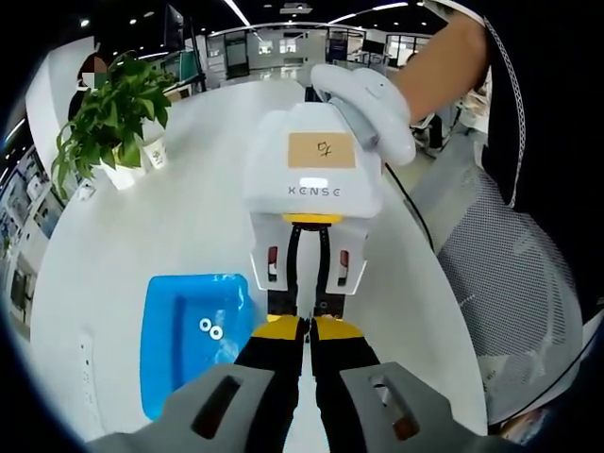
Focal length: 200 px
Compute the depth of the spot at pixel (210, 290) in camera coordinates. ~19.2 centimeters
What is the Euclidean distance between the spot at pixel (395, 269) and the spot at pixel (435, 251)? ~10.0 centimeters
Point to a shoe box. Can't see any shoe box
